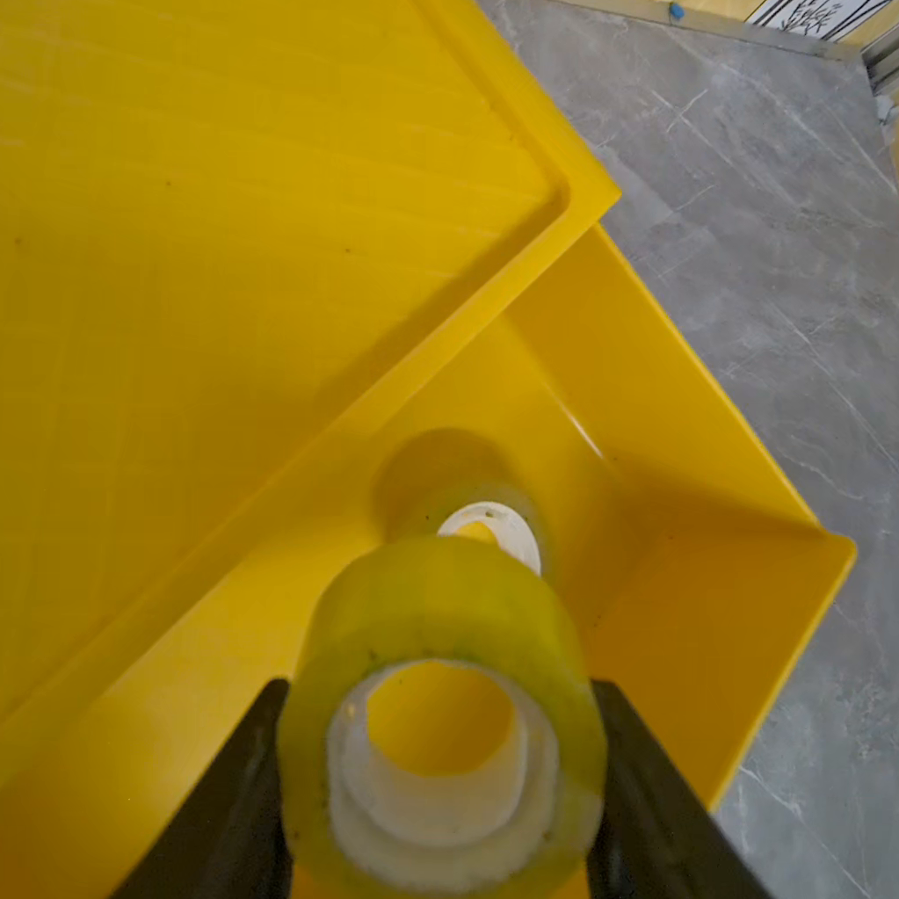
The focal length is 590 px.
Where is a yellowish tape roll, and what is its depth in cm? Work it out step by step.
Position in the image: (434, 844)
Edge pixels: (278, 728), (601, 728)
Size in pixels = 601 - 278 = 323 px
True size ≈ 4.3 cm
Distance = focal length · true size / size in pixels = 590 · 4.3 / 323 = 7.9 cm
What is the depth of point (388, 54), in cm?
12.6
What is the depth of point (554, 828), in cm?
7.9
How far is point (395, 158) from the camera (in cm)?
12.1
